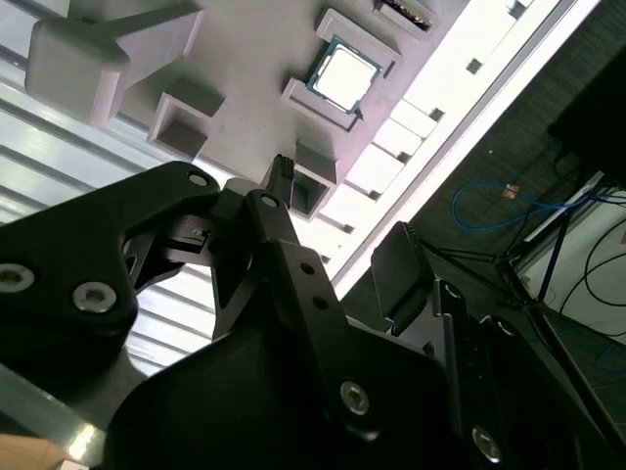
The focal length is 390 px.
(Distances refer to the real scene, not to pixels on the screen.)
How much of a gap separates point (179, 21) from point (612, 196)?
1.289 meters

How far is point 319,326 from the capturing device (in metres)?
0.075

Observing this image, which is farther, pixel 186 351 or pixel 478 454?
pixel 186 351

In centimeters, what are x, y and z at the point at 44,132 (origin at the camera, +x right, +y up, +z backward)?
(-21.0, 7.8, -30.0)

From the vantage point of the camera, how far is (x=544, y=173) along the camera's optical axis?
1234 millimetres

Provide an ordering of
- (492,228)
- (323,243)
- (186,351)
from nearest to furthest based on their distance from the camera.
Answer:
1. (323,243)
2. (186,351)
3. (492,228)

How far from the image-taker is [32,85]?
13.7cm

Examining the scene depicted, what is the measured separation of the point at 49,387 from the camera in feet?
0.187

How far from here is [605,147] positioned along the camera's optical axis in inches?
40.60

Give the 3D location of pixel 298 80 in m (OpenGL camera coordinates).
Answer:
(-0.009, 0.102, -0.259)

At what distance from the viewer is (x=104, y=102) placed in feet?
0.466

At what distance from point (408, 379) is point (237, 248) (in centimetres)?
5.6

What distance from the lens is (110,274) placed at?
0.069 m

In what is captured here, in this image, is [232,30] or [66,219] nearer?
[66,219]

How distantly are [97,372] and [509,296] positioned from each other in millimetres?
1297

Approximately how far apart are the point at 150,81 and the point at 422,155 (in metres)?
0.209

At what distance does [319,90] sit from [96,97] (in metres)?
0.153

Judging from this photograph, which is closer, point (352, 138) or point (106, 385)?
point (106, 385)

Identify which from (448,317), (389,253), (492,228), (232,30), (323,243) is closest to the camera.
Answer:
(448,317)

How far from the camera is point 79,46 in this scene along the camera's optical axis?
13.1 cm

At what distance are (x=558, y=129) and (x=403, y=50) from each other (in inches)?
44.32

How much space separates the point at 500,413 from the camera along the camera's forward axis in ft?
0.248

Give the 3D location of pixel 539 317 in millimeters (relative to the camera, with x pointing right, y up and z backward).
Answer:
(634, -237, -1070)
